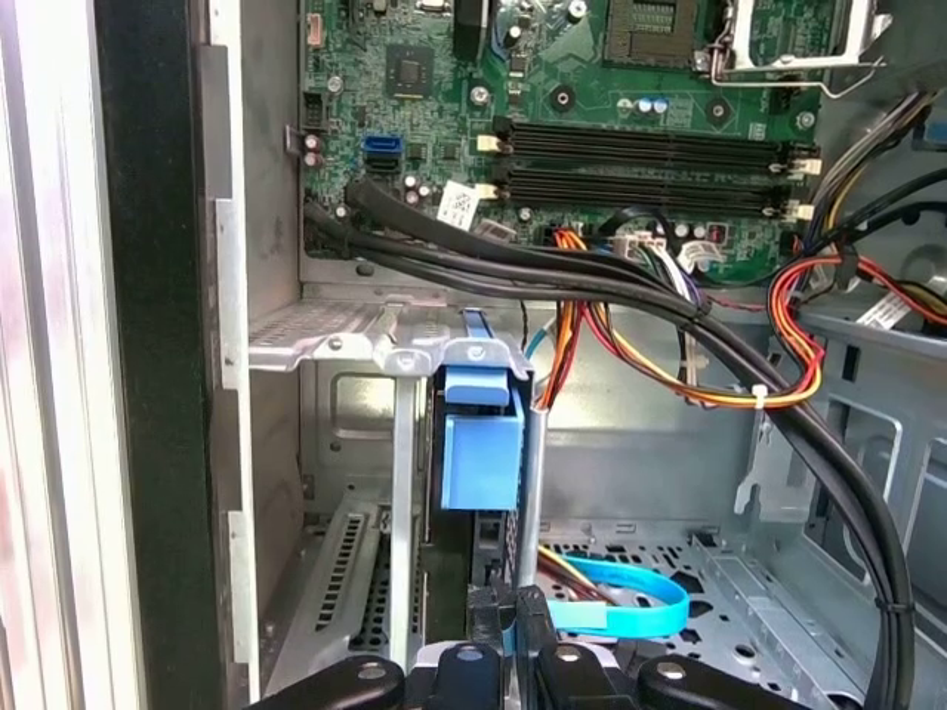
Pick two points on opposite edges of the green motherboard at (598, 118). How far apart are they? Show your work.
Real span ≈ 21.6 cm
Opposite edges: (304, 65), (761, 148)
Span in pixels = sqrt((761 - 304)^2 + (148 - 65)^2) = 464 px
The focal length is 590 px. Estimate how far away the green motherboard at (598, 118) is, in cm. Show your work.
Distance = focal length * real span / span in pixels = 590 * 21.6 / 464 = 27.5 cm
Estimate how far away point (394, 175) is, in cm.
27.3
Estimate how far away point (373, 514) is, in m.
0.31
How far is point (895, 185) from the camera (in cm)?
29.3
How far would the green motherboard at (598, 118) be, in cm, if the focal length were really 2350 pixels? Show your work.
Distance = focal length * real span / span in pixels = 2350 * 21.6 / 464 = 109.4 cm
